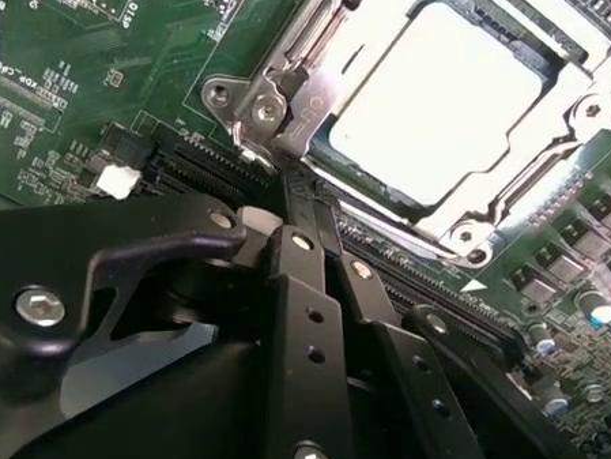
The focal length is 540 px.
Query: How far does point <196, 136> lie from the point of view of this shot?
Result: ~148 millimeters
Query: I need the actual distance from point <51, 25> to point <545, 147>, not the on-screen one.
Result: ~133 millimeters
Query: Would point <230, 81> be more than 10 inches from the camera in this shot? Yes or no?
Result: No
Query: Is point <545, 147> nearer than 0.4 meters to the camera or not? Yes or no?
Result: Yes
